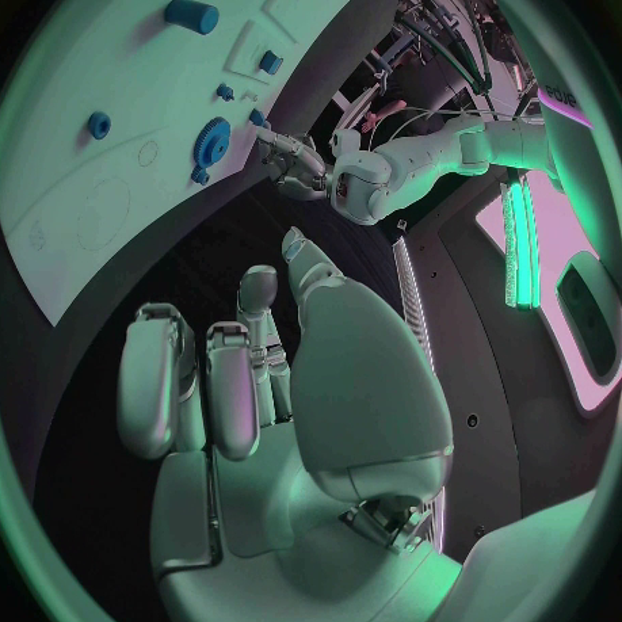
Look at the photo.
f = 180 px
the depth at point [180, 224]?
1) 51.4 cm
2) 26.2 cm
2

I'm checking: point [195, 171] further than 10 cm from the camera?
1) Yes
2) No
1

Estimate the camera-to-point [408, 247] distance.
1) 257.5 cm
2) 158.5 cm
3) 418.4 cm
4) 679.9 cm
1

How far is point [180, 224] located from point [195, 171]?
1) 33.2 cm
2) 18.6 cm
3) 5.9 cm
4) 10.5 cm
4

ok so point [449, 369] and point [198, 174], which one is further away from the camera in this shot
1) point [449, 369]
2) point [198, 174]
1

